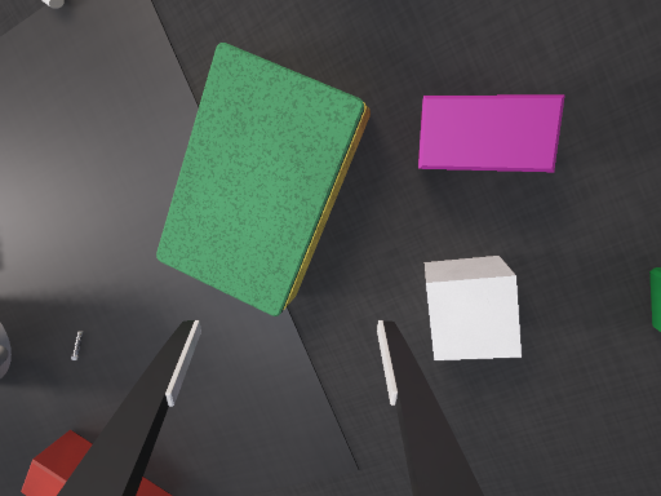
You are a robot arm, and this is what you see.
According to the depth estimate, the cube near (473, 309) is 18cm from the camera.
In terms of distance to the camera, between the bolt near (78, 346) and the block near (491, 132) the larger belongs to the bolt.
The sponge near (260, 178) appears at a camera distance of 19cm.
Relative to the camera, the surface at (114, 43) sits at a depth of 22cm.
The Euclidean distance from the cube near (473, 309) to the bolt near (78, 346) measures 25cm.
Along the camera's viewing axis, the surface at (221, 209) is 20cm out.
